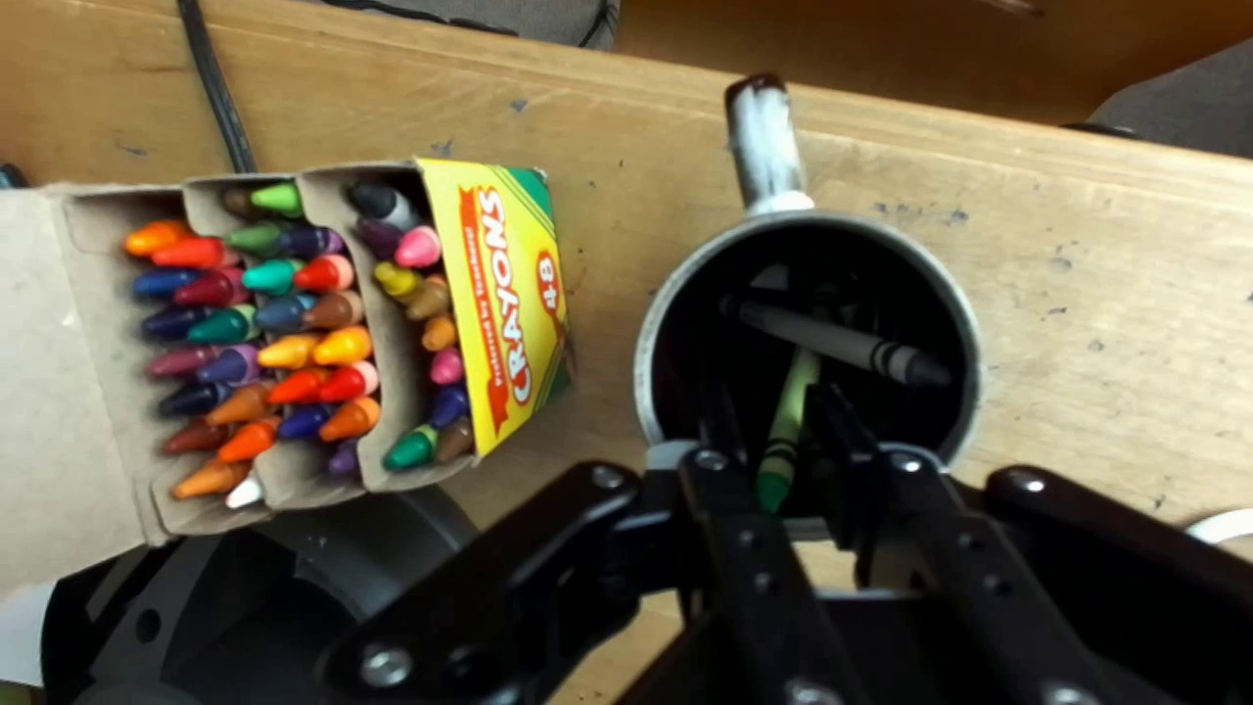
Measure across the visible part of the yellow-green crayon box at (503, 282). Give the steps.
Real span ≈ 7.3 cm
Opposite edges: (479, 163), (531, 417)
Apparent span = √((531 − 479)² + (417 − 163)²) = 259 px
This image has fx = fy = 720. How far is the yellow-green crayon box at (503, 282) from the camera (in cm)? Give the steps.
Depth = focal length × real span ÷ apparent span = 720 × 7.3 ÷ 259 = 20.3 cm
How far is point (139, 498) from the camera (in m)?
0.150
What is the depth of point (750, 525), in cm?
10.1
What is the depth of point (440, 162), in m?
0.174
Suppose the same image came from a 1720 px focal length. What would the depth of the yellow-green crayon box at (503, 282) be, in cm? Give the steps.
Depth = focal length × real span ÷ apparent span = 1720 × 7.3 ÷ 259 = 48.5 cm
